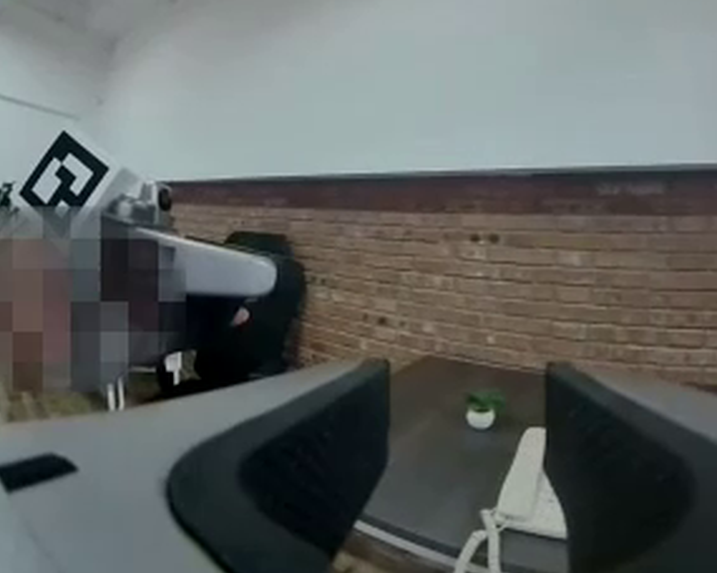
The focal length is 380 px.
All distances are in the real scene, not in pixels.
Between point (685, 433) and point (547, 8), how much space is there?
1359mm

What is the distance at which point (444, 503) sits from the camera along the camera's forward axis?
63.2 cm

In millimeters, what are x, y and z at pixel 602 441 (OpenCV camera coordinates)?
(48, 36, 70)

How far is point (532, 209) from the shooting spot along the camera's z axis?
1.155 metres

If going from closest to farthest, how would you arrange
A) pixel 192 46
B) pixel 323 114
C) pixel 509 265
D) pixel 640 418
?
1. pixel 640 418
2. pixel 509 265
3. pixel 323 114
4. pixel 192 46

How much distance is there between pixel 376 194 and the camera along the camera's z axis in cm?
156.3

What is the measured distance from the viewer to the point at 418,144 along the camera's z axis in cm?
125.7

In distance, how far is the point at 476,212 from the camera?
4.213 ft

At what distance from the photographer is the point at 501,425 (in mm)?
876

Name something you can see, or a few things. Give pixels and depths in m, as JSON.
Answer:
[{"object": "telephone", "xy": [529, 481], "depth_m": 0.557}]

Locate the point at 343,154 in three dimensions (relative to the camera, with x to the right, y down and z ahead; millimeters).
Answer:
(-75, -520, 1483)

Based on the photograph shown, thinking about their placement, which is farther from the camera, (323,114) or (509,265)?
(323,114)

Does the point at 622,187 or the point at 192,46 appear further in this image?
the point at 192,46

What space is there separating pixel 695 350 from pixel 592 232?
0.491m

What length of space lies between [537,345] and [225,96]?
6.818ft

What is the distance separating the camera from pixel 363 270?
1.627m

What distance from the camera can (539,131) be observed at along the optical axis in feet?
3.222

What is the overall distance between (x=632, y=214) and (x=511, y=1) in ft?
2.796
